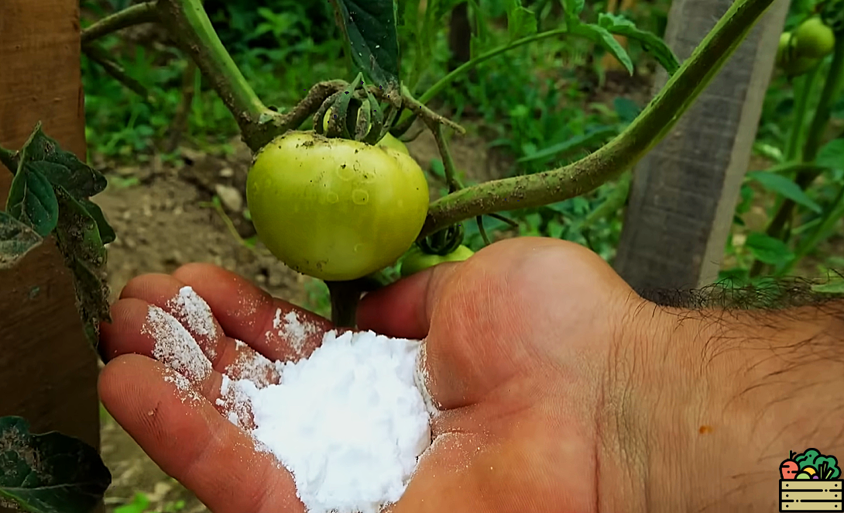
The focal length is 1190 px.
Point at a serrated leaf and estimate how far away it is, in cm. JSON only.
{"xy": [84, 261], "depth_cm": 39.8}
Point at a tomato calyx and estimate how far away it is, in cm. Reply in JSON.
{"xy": [355, 115], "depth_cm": 43.3}
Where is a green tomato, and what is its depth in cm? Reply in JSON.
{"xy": [336, 204], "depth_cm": 41.7}
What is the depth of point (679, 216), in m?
0.586
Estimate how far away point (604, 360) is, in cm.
43.8
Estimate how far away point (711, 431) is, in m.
0.399
